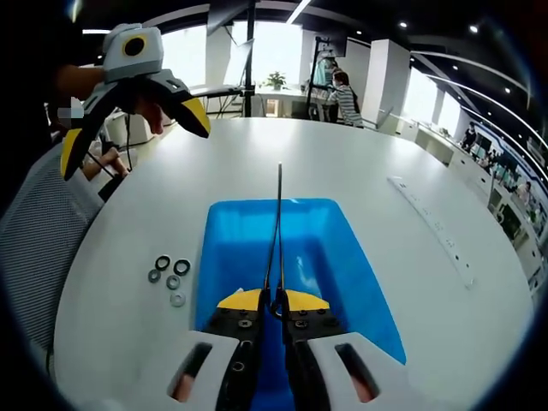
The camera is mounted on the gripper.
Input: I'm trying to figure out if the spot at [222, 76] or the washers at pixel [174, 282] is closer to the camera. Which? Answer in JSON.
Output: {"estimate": "washers at pixel [174, 282]"}
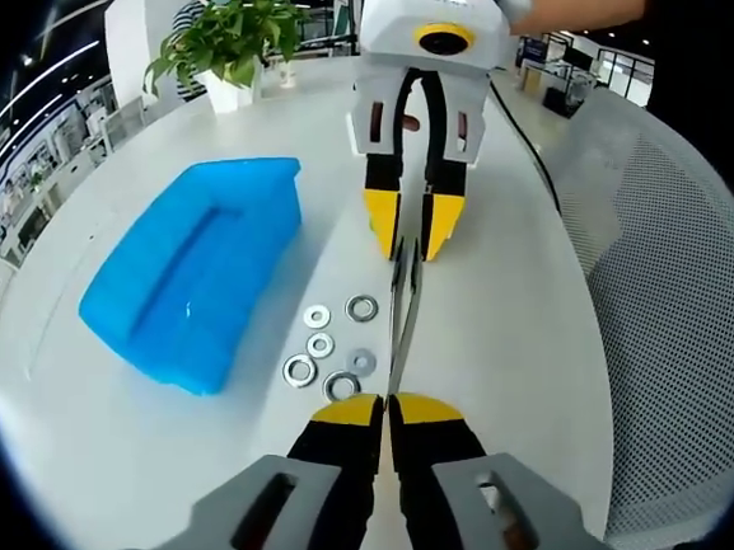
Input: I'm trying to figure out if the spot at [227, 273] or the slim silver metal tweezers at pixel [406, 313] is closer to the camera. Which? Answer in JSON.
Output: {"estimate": "spot at [227, 273]"}
